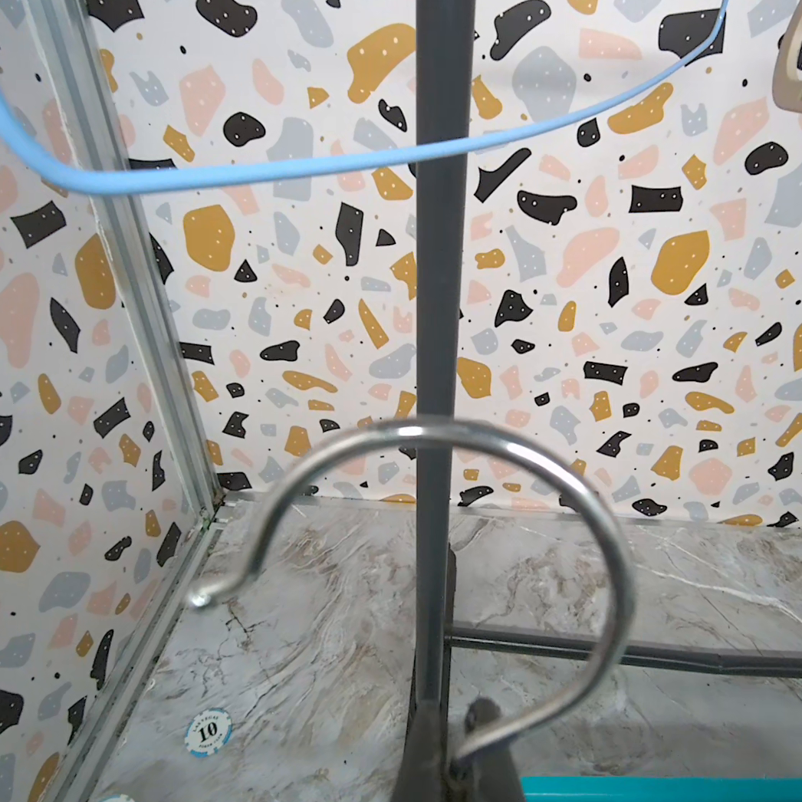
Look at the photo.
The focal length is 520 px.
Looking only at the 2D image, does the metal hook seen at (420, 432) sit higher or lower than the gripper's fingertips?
higher
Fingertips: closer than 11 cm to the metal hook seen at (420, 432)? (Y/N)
Y
